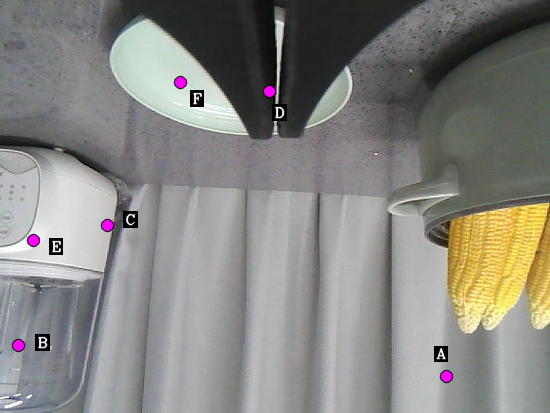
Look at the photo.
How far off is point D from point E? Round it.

59 centimetres

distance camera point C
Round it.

73 centimetres

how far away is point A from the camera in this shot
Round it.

73 centimetres

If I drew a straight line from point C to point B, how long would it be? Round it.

21 centimetres

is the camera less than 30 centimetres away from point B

nope

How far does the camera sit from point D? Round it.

9 centimetres

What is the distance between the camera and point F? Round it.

42 centimetres

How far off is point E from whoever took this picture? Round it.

59 centimetres

